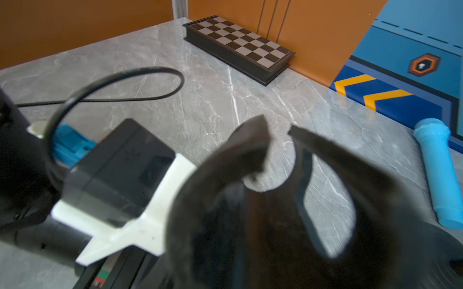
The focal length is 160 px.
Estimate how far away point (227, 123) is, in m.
0.33
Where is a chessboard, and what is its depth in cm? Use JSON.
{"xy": [258, 56], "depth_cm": 43.7}
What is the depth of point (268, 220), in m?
0.07
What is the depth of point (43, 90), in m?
0.33
